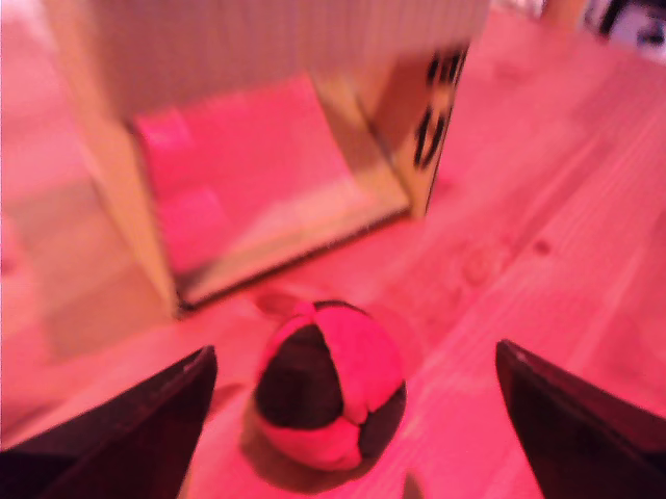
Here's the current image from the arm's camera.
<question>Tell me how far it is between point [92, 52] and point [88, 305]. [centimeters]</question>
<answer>It comes to 14.3 cm.</answer>
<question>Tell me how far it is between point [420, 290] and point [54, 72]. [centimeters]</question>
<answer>It comes to 37.0 cm.</answer>
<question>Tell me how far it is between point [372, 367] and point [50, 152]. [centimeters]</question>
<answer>It comes to 27.9 cm.</answer>
